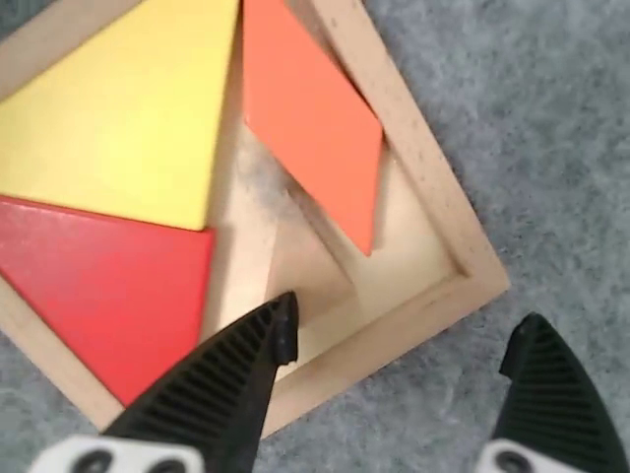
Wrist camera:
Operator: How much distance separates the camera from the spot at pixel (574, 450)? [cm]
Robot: Roughly 7.6cm from the viewpoint.
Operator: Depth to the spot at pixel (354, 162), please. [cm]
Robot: Estimated at 11.3cm.
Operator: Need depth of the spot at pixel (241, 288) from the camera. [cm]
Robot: 12.6cm.
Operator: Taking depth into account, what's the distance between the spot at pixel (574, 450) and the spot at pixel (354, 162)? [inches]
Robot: Straight line: 3.0in.
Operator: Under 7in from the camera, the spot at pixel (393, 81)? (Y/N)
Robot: Y.
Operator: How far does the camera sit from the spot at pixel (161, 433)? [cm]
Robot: I'd estimate 7.8cm.
